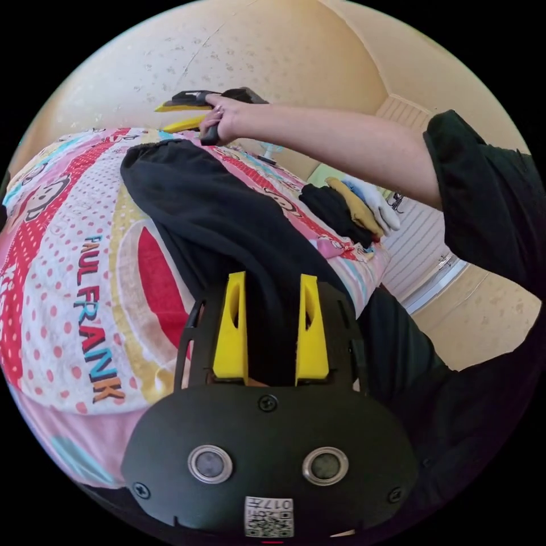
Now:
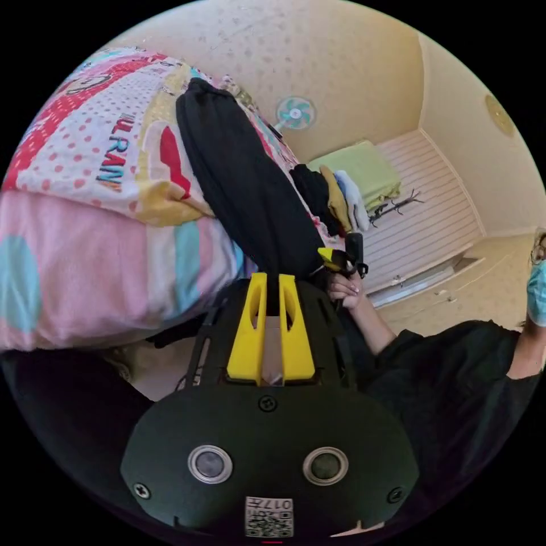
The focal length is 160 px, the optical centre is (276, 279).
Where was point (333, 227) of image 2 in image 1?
[365, 239]
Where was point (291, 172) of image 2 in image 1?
[301, 197]
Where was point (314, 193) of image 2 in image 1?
[334, 212]
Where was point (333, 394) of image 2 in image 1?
on the gripper
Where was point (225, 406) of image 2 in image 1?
on the gripper
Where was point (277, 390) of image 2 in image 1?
on the gripper
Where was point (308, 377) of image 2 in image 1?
on the gripper
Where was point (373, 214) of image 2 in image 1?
[393, 200]
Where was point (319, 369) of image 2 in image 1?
on the gripper
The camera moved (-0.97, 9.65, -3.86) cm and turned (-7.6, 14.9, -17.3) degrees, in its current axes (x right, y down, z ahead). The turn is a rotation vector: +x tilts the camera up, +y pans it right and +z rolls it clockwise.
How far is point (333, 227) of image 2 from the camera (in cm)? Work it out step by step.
Match in image 1: (365, 239)
Lens distortion: too large to triangulate
Estimated depth ≈ 75.6 cm
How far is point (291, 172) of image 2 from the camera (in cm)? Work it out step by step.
Match in image 1: (301, 197)
Lens distortion: too large to triangulate
Estimated depth ≈ 73.6 cm
